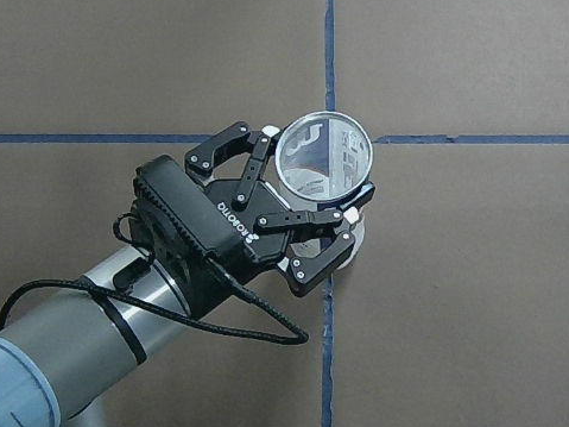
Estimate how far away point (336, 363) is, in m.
0.814
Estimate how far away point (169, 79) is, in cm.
92.6
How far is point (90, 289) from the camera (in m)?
0.561
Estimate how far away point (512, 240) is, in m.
0.857
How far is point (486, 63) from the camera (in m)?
0.931
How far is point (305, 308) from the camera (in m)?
0.831
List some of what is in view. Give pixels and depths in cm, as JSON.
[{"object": "white tennis ball can", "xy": [322, 156], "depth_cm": 74.5}]
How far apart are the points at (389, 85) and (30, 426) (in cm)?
54.8
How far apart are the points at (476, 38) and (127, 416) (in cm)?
55.4
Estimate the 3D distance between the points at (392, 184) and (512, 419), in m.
0.271
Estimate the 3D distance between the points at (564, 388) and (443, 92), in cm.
34.5
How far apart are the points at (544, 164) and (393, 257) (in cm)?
19.5
